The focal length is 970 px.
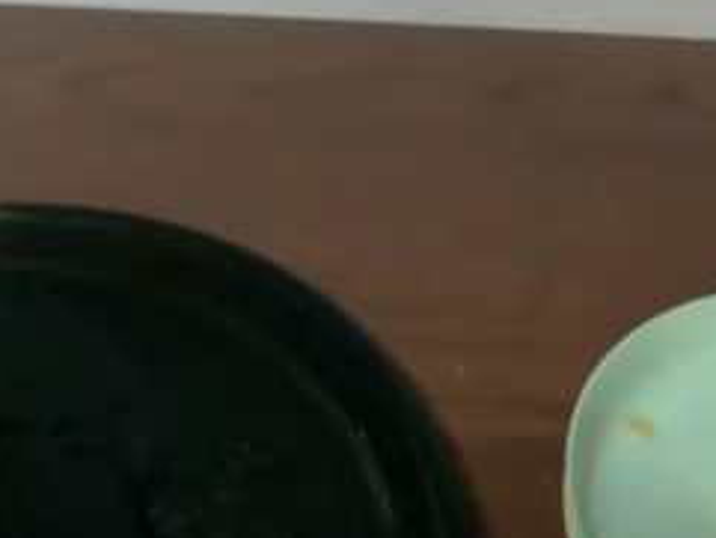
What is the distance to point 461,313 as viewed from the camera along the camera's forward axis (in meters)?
0.38

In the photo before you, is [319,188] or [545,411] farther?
[319,188]

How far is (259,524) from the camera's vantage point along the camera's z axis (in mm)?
299

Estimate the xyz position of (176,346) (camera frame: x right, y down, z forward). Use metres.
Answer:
(-0.064, 0.027, 0.360)

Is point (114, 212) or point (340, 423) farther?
point (114, 212)

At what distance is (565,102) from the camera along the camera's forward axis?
515 mm

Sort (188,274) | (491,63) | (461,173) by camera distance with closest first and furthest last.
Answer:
1. (188,274)
2. (461,173)
3. (491,63)

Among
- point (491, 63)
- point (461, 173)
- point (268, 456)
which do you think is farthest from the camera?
point (491, 63)

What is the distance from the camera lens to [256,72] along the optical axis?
0.55 m

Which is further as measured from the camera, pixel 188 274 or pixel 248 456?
pixel 188 274

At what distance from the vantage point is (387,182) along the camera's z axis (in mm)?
455

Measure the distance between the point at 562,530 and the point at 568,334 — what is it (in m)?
0.09

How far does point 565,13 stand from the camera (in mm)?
580

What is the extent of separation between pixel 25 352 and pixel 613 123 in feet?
1.00

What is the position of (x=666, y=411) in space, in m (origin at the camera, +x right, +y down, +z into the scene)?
(0.101, 0.046, 0.311)

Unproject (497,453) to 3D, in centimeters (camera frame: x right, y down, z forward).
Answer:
(4.6, 6.0, 32.1)

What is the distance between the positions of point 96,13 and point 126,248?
11.33 inches

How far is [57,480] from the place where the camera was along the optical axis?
0.32m

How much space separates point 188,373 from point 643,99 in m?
0.30

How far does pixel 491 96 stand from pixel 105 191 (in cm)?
20.9

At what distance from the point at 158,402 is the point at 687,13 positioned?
40.8cm

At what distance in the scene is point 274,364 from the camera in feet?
1.15

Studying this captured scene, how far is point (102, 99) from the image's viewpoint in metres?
0.53
